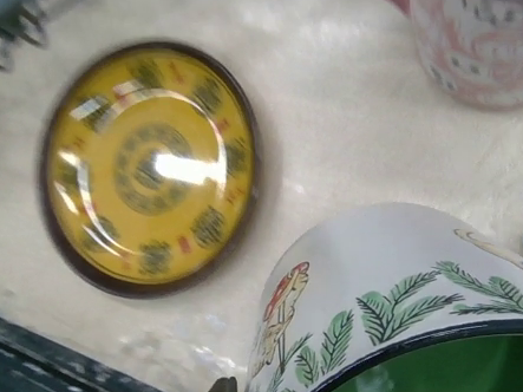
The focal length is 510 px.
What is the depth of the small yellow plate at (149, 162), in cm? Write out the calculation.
Actual span: about 14.8 cm
Edges: (149, 43), (149, 294)
Apparent span = 294 - 43 = 251 px
Distance = focal length * actual span / apparent span = 510 * 14.8 / 251 = 30.1 cm
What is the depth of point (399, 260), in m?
0.124
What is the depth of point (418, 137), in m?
0.265
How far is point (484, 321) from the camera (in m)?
0.088
